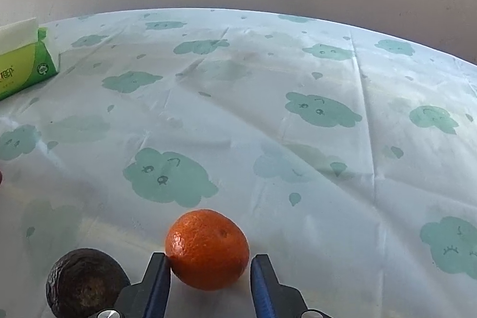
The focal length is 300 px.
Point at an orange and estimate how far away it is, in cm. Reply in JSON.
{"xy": [206, 248], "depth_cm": 12.0}
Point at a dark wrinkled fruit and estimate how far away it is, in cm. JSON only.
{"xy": [86, 280], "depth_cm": 11.9}
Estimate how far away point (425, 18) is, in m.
0.440
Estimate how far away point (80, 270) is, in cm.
12.1
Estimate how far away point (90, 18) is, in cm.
49.0
